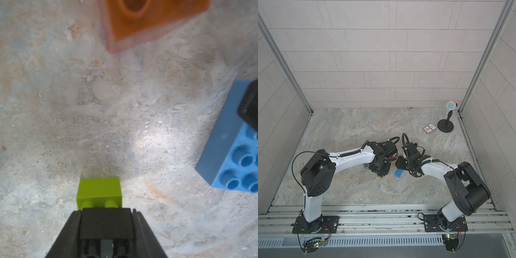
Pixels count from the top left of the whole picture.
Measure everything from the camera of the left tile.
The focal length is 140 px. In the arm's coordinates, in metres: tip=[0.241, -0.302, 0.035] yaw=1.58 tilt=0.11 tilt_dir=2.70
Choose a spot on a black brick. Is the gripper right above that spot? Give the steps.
Black brick: pixel (105, 223)
Where the gripper would land: (107, 193)
Error right in the picture: about -0.002 m
Error up in the picture: about 0.012 m (measured in the arm's xy plane; from this camera angle, the point appears below the landing spot)
Picture right, in the arm's axes = (cos(yaw), sin(yaw)) = (cos(1.58), sin(1.58)) = (-0.009, 1.000)
Picture up, in the arm's axes = (-sin(yaw), cos(yaw)) = (-1.000, -0.009)
Move = error right * picture right + error up * picture up = -0.002 * (-0.009, 1.000) + 0.012 * (-1.000, -0.009) = (-0.012, -0.002) m
Target = tip + move = (0.241, -0.302) + (-0.012, -0.002) = (0.229, -0.304) m
Distance to move = sqrt((-0.012)^2 + (-0.002)^2) = 0.012 m
Lined up (within 0.02 m)? 0.012 < 0.02, so yes
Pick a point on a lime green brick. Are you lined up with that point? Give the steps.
Lime green brick: pixel (99, 193)
Where the gripper would land: (107, 193)
Error right in the picture: about -0.006 m
Error up in the picture: about 0.013 m
Picture right, in the arm's axes = (cos(yaw), sin(yaw)) = (cos(1.58), sin(1.58)) = (-0.009, 1.000)
Picture up, in the arm's axes = (-sin(yaw), cos(yaw)) = (-1.000, -0.009)
Move = error right * picture right + error up * picture up = -0.006 * (-0.009, 1.000) + 0.013 * (-1.000, -0.009) = (-0.013, -0.006) m
Target = tip + move = (0.241, -0.302) + (-0.013, -0.006) = (0.228, -0.308) m
Distance to move = sqrt((-0.013)^2 + (-0.006)^2) = 0.014 m
Lined up (within 0.02 m)? 0.014 < 0.02, so yes
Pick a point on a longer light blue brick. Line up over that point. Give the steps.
Longer light blue brick: pixel (231, 152)
Where the gripper would land: (107, 193)
Error right in the picture: about 0.071 m
Error up in the picture: about 0.043 m
Picture right, in the arm's axes = (cos(yaw), sin(yaw)) = (cos(1.58), sin(1.58)) = (-0.009, 1.000)
Picture up, in the arm's axes = (-sin(yaw), cos(yaw)) = (-1.000, -0.009)
Move = error right * picture right + error up * picture up = 0.071 * (-0.009, 1.000) + 0.043 * (-1.000, -0.009) = (-0.044, 0.071) m
Target = tip + move = (0.241, -0.302) + (-0.044, 0.071) = (0.197, -0.231) m
Distance to move = sqrt((-0.044)^2 + 0.071^2) = 0.084 m
Lined up already (within 0.02 m)? 0.084 >= 0.02, so no
